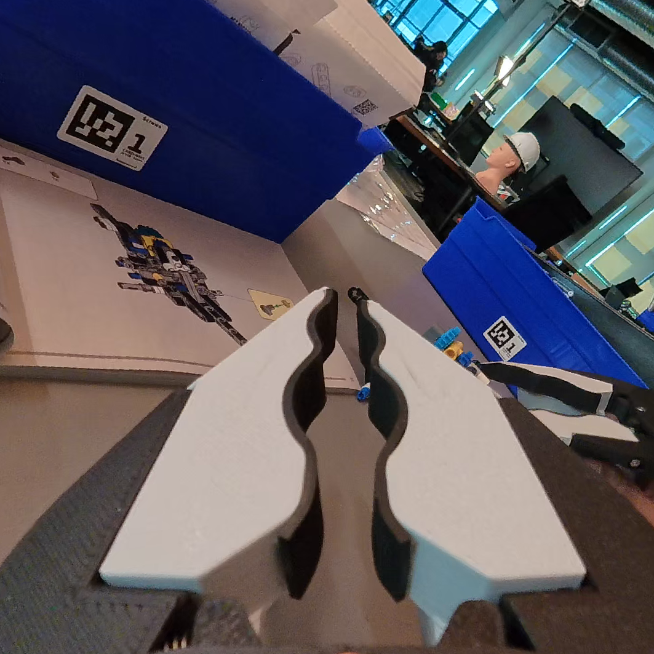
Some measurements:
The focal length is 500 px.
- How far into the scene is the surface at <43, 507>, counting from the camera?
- about 13.8 cm
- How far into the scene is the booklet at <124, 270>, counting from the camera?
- about 22.3 cm
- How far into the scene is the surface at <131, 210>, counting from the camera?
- about 26.0 cm
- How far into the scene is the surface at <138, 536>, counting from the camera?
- about 7.0 cm
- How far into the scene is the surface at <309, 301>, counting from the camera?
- about 12.7 cm
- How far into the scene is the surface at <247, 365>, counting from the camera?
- about 10.4 cm
